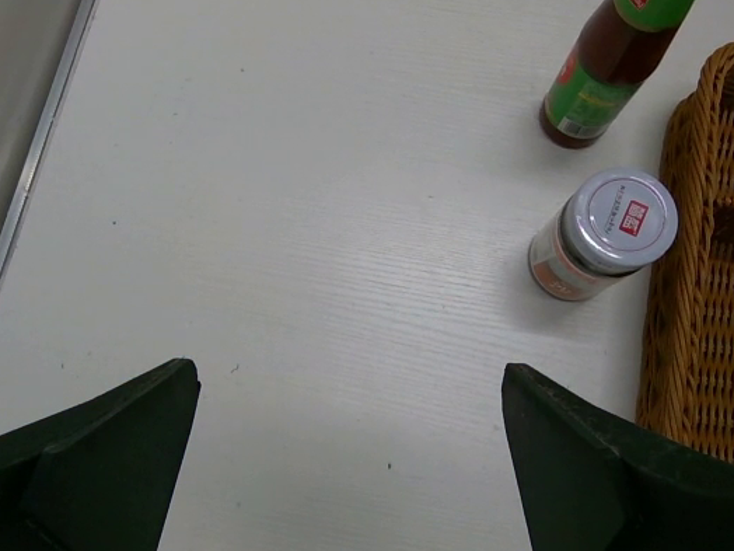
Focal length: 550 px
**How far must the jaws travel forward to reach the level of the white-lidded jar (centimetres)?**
15.9

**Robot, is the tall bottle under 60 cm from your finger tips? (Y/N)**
Y

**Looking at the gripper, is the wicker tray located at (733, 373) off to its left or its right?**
right

